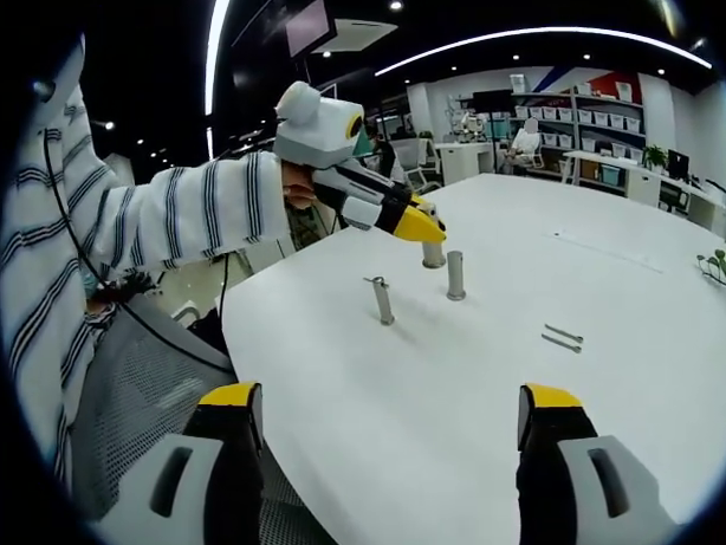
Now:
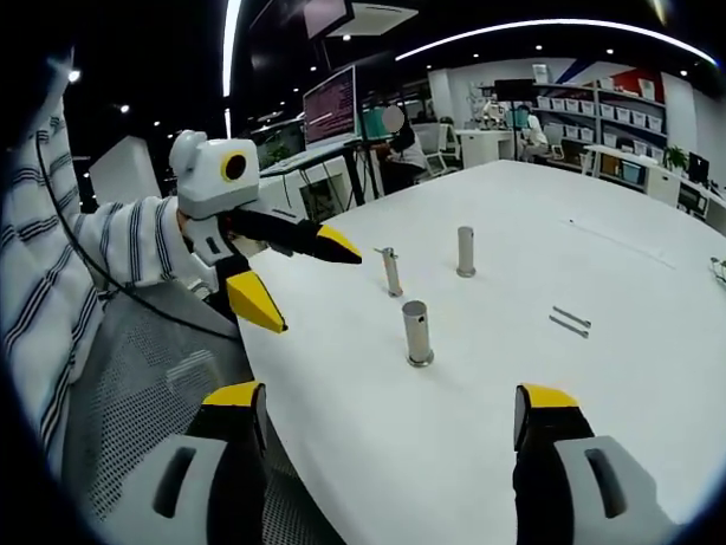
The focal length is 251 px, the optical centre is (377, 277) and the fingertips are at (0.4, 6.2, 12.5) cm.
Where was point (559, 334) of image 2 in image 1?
[551, 352]
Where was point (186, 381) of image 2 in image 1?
[178, 409]
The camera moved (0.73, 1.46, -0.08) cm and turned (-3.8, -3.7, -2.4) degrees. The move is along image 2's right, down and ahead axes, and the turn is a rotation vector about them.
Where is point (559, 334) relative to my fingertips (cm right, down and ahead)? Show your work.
Same point in image 1: (551, 352)
Lens distortion: too large to triangulate
Depth by eye ≈ 20.6 cm
Right of the camera ≈ 18.8 cm
Down from the camera ≈ 5.9 cm
From the fingertips = (right, down, depth) - fingertips = (18.8, 5.9, 20.6) - (0.4, 6.2, 12.5) = (18.4, -0.3, 8.1) cm
If I closed now, would that point be between the fingertips? no
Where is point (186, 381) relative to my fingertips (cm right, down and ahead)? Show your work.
Same point in image 1: (178, 409)
Lens distortion: too large to triangulate
Depth by eye ≈ 17.9 cm
Right of the camera ≈ -19.1 cm
Down from the camera ≈ 10.3 cm
From the fingertips = (right, down, depth) - fingertips = (-19.1, 10.3, 17.9) - (0.4, 6.2, 12.5) = (-19.5, 4.1, 5.4) cm
If I closed now, would that point be between the fingertips? no
